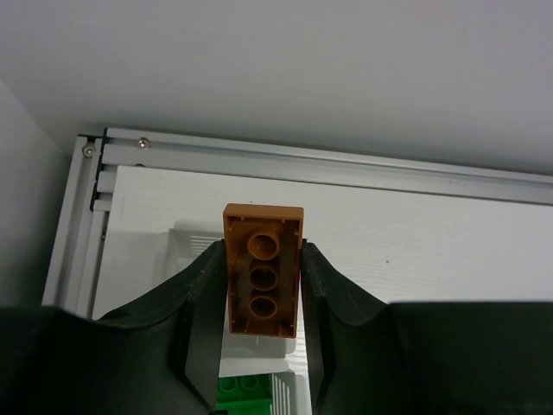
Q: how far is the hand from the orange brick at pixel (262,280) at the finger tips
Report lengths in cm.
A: The Euclidean distance from the gripper fingertips to the orange brick at pixel (262,280) is 1.4 cm.
